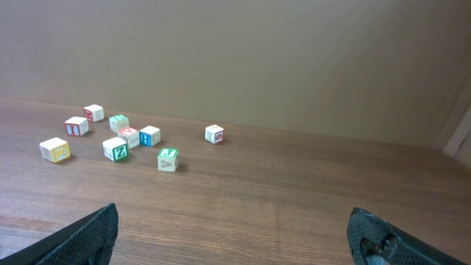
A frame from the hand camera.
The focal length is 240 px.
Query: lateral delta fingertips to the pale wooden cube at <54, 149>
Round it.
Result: left by 12 in
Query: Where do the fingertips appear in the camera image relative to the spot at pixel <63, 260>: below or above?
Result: above
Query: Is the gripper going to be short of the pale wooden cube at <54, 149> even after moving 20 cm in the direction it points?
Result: yes
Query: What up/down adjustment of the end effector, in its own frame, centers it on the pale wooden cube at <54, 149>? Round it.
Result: down by 5 in
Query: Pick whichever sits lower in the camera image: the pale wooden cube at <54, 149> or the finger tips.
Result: the finger tips
